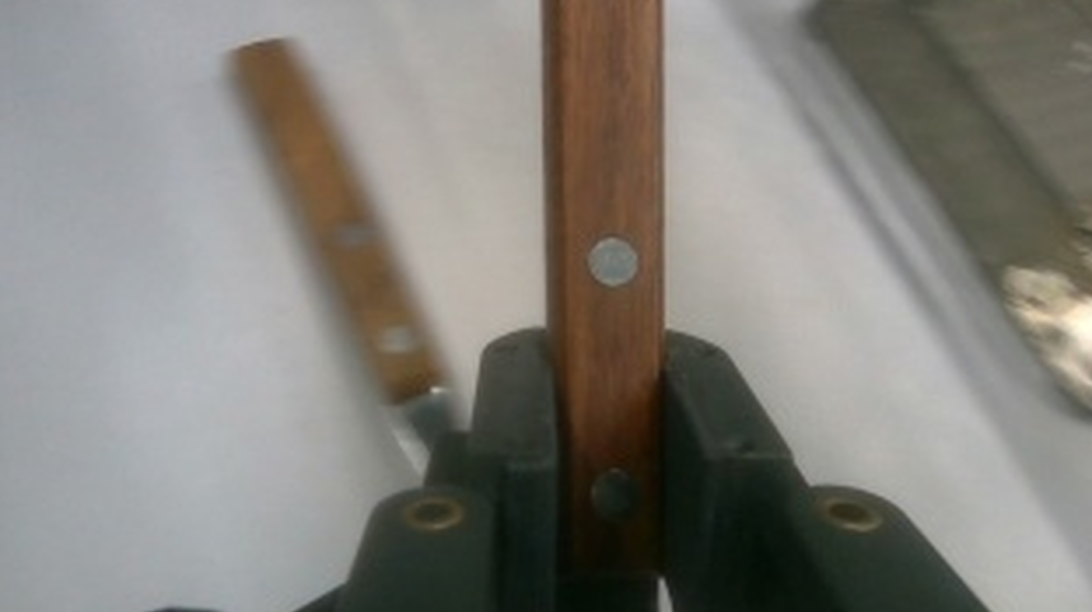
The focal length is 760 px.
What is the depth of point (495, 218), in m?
0.185
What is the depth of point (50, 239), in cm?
16.0
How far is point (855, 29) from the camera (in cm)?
22.0
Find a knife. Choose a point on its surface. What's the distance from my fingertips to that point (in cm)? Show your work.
Where the fingertips would meet: at (590, 398), depth ≈ 11.2 cm
Knife: at (334, 208), depth ≈ 16.5 cm
Forward = object depth − fingertip depth = 16.5 − 11.2 = 5.3 cm
Right of the fingertips ≈ -5.1 cm
Down from the fingertips ≈ -3.7 cm
Total distance = √(forward² + right² + down²) = √(5.3² + (-5.1)² + (-3.7)²) = 8.2 cm
